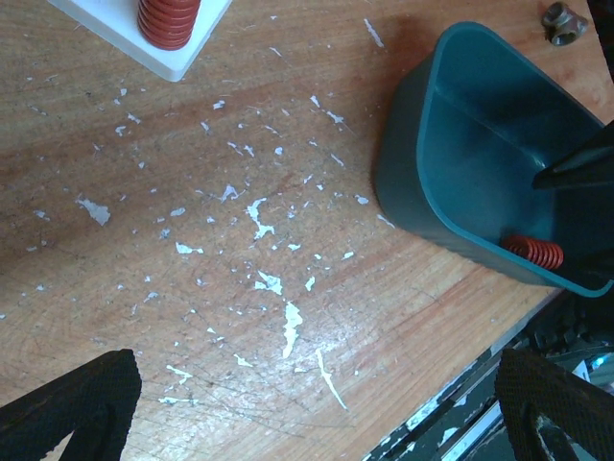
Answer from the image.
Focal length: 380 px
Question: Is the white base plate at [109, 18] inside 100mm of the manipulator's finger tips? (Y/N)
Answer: N.

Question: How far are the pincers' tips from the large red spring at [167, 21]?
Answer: ~19.0cm.

